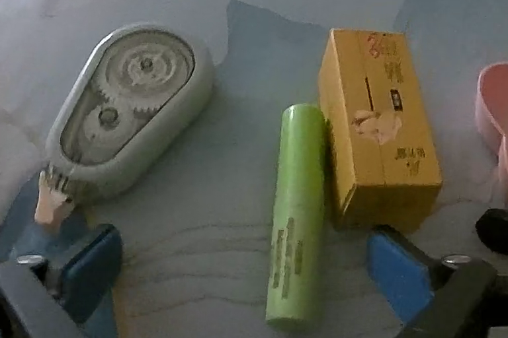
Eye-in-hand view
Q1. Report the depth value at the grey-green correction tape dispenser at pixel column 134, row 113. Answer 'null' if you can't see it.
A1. 17.9 centimeters

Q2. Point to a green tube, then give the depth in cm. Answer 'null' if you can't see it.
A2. column 296, row 215, 15.8 centimeters

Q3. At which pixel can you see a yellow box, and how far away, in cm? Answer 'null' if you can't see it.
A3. column 378, row 131, 16.0 centimeters

